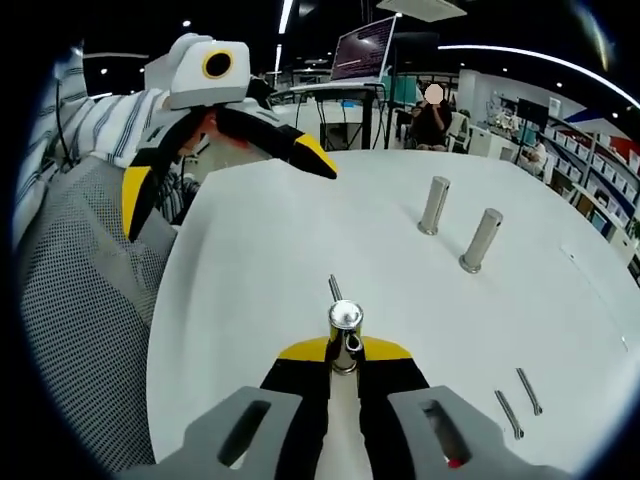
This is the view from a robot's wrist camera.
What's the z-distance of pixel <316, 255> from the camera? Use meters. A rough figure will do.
Somewhere near 0.20 m.
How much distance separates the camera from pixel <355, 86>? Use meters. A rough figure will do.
0.42 m from the camera.
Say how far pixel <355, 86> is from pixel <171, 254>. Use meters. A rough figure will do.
They're about 0.52 m apart.
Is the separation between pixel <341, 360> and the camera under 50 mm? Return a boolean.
false
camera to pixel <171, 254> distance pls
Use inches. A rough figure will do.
Estimated at 8 in.
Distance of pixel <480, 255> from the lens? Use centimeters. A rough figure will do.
17 cm.
